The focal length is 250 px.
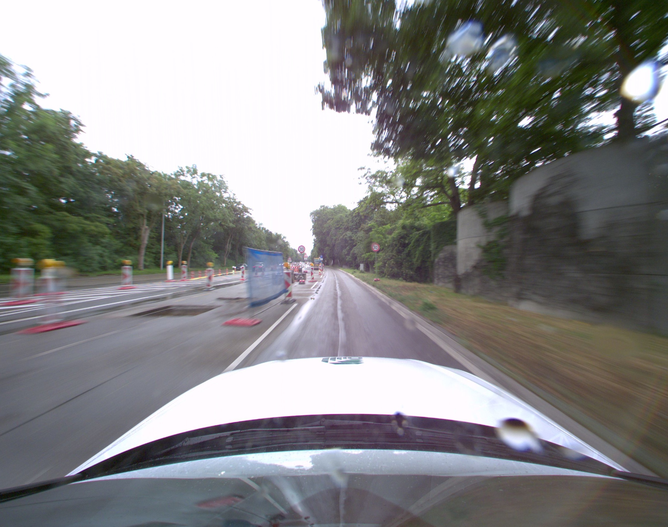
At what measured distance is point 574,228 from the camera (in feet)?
20.7

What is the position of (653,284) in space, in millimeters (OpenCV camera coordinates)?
(6740, 472, 5349)

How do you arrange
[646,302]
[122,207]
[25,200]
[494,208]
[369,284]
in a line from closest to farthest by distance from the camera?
[646,302], [494,208], [369,284], [25,200], [122,207]

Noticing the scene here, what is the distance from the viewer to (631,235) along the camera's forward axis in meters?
5.57

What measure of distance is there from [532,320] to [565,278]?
1964 mm

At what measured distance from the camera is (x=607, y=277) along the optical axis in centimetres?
582

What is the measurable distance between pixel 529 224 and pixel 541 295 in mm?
2060

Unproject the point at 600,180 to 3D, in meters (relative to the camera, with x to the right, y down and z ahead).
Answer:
(6.24, -1.92, 5.96)

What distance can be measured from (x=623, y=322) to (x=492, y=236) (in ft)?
19.0

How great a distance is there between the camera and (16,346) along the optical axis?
4.67m

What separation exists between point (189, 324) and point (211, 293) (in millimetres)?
7008

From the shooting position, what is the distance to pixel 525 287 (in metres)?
7.66

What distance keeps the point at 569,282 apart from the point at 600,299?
27.0 inches

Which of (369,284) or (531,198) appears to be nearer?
(531,198)

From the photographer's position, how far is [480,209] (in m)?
11.3

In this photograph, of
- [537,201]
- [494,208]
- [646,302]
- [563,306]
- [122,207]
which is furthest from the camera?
[122,207]

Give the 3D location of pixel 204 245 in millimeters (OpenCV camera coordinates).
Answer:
(-24492, -3022, 45693)

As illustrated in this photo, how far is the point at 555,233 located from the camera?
6747 millimetres

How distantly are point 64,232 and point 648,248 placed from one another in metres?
40.8

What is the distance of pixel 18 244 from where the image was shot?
772 inches

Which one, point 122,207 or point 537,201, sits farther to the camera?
point 122,207

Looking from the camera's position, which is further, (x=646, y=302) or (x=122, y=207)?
(x=122, y=207)

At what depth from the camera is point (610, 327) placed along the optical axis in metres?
5.41
